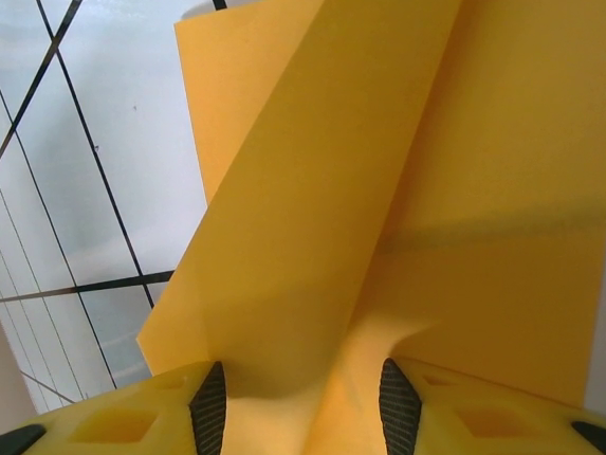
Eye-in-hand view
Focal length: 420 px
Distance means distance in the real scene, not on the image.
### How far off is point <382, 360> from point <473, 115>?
Point <382, 360> lies at a distance from point <473, 115> of about 5.5 cm.

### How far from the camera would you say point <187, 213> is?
From where the picture was taken, point <187, 213> is about 13.2 cm away.

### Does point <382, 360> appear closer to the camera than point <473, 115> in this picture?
No

